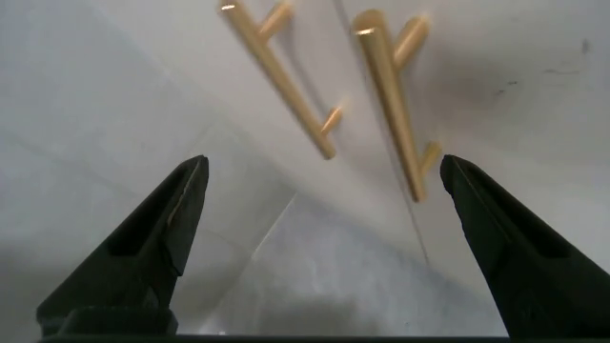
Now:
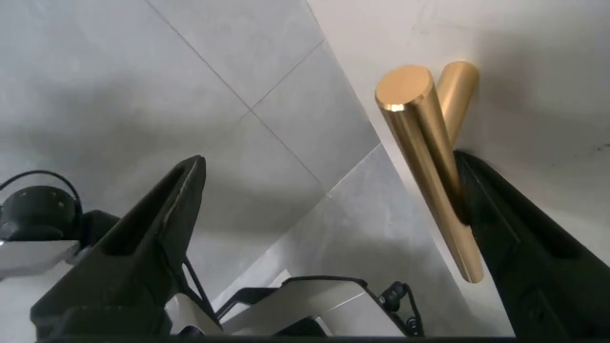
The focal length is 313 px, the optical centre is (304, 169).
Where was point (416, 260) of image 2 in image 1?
[345, 311]
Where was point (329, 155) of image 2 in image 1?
[243, 225]
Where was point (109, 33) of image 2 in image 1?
out of view
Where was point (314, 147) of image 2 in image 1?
[225, 222]
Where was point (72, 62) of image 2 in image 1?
out of view
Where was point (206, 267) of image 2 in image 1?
out of view
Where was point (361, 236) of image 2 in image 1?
[292, 296]
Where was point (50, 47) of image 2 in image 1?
out of view
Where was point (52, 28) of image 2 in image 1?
out of view
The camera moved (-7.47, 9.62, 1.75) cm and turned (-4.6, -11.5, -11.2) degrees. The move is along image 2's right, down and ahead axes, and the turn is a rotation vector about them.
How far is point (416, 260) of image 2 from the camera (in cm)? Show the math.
In image 1: (345, 311)
Lens distortion: small
Corrected for the turn = (345, 311) rotated by (4.6, 11.5, 11.2) degrees = (382, 298)
Shift in y = 298 − 260 = 38 px
Pixels from centre = 298 − 169 = 129 px
Depth = (focal length × move down − pixels from centre × move ahead) ÷ shift = (313 × 9.62 − 129 × 1.75) ÷ 38 = (3011.06 − 225.75) ÷ 38 = 2785.31 ÷ 38 = 73.3 cm
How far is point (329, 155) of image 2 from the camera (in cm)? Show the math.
In image 1: (243, 225)
Lens distortion: small
Corrected for the turn = (243, 225) rotated by (4.6, 11.5, 11.2) degrees = (300, 192)
Shift in y = 192 − 155 = 37 px
Pixels from centre = 192 − 169 = 23 px
Depth = (focal length × move down − pixels from centre × move ahead) ÷ shift = (313 × 9.62 − 23 × 1.75) ÷ 37 = (3011.06 − 40.25) ÷ 37 = 2970.81 ÷ 37 = 80.3 cm
